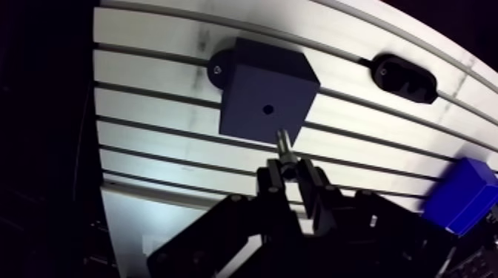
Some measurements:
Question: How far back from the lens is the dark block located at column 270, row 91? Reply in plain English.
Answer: In this image, the depth of the dark block located at column 270, row 91 is roughly 23.8cm.

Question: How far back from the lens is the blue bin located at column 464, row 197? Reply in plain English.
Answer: In this image, the depth of the blue bin located at column 464, row 197 is roughly 37.5cm.

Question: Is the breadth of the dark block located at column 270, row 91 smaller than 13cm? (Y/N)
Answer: Y.

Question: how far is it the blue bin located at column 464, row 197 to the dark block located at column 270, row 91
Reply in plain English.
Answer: The actual distance between the blue bin located at column 464, row 197 and the dark block located at column 270, row 91 is close to 41.8cm.

